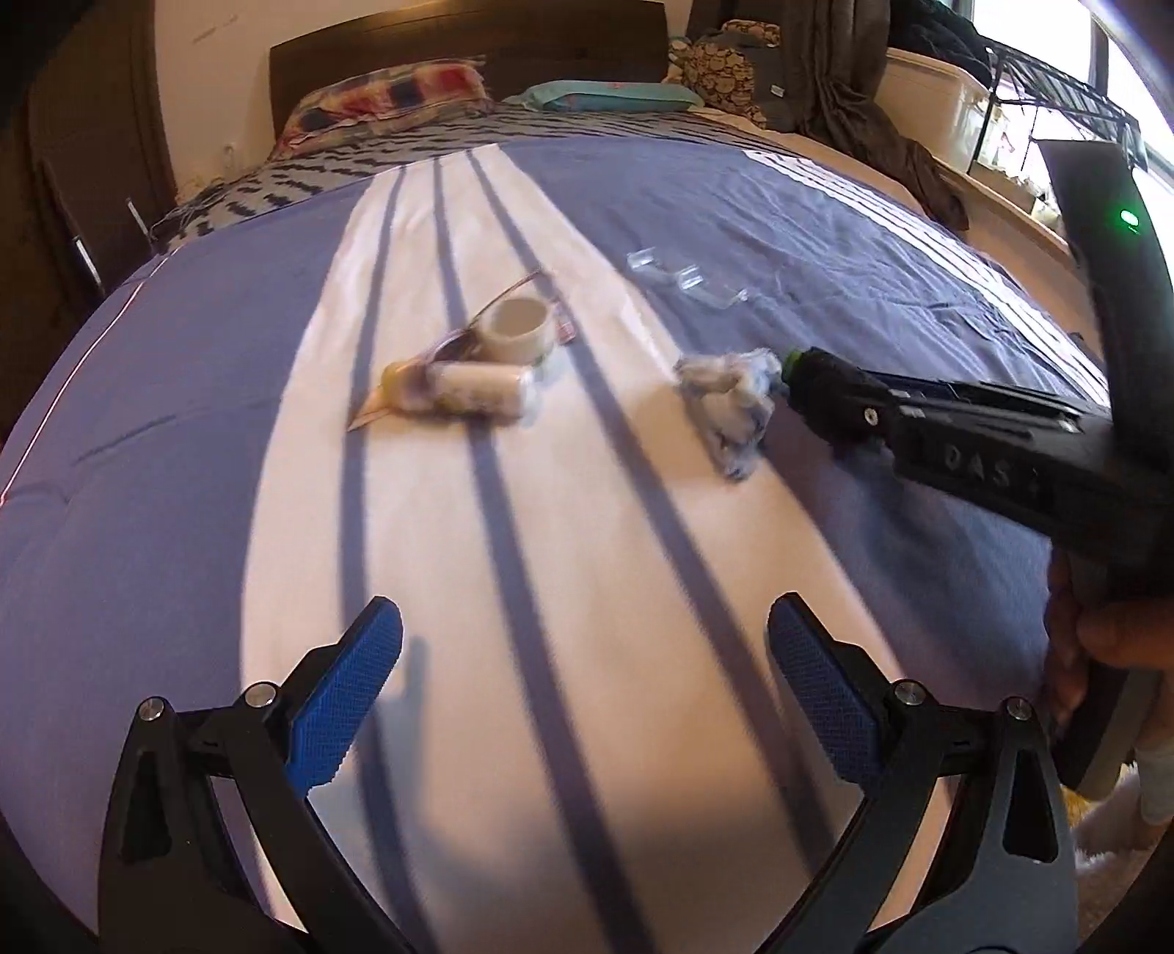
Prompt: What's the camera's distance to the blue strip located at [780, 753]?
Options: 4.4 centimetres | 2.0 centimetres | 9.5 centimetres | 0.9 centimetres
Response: 9.5 centimetres

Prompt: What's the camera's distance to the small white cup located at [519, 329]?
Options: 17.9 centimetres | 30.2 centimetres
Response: 17.9 centimetres

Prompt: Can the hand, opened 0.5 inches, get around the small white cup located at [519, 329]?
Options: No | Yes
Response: No

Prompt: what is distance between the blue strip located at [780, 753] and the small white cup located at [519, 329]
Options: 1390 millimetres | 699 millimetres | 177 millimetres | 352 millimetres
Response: 177 millimetres

